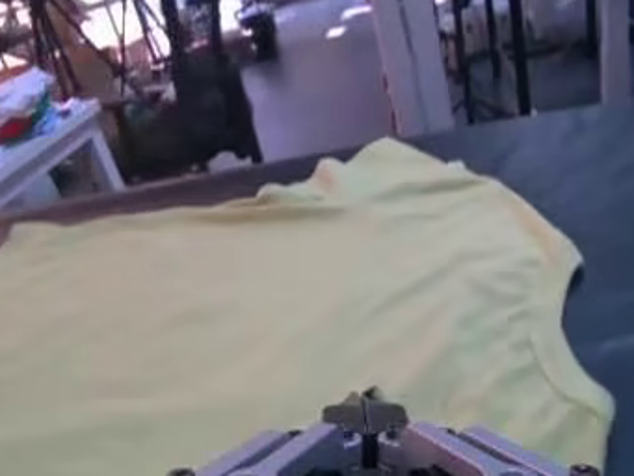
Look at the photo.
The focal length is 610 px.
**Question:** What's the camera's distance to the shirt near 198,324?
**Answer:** Seen from the camera, the shirt near 198,324 lies at a depth of 45.9 cm.

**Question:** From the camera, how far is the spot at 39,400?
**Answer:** The camera depth at the spot at 39,400 is 42.6 cm.

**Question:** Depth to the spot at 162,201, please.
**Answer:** The z-distance from the camera to the spot at 162,201 is 69.2 cm.

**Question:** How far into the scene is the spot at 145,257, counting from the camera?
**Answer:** The range from the camera to the spot at 145,257 is 57.9 cm.

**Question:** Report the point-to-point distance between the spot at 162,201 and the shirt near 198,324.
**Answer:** Taking depth into account, the spot at 162,201 and the shirt near 198,324 are 26.9 cm apart.

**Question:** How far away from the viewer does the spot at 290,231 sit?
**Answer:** The range from the camera to the spot at 290,231 is 54.7 cm.

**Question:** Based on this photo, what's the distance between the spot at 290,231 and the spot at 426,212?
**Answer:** Going straight from the spot at 290,231 to the spot at 426,212 covers 12.1 cm.

